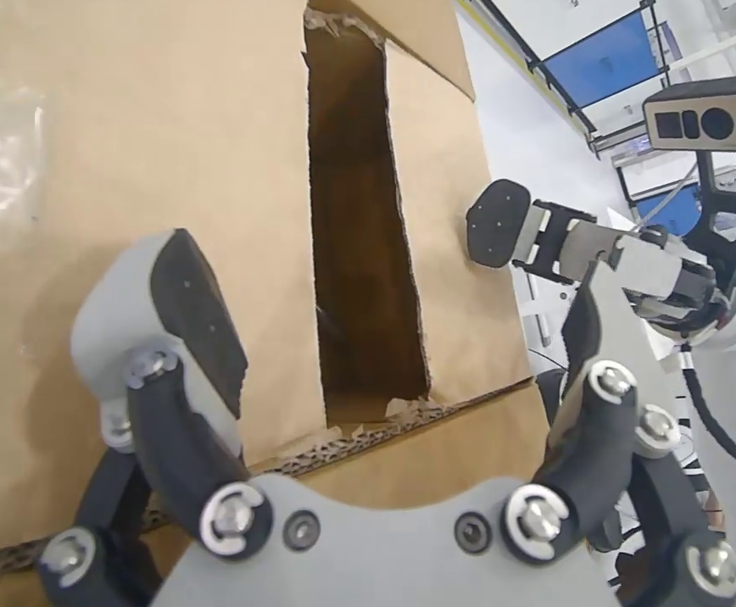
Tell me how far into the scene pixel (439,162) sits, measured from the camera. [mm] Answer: 268 mm
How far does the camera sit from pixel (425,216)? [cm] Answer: 24.6 cm
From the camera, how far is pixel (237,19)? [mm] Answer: 157 mm
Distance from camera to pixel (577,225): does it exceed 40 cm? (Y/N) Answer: N
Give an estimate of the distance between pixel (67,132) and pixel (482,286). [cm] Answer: 24.1 cm
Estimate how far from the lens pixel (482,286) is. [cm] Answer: 28.1 cm
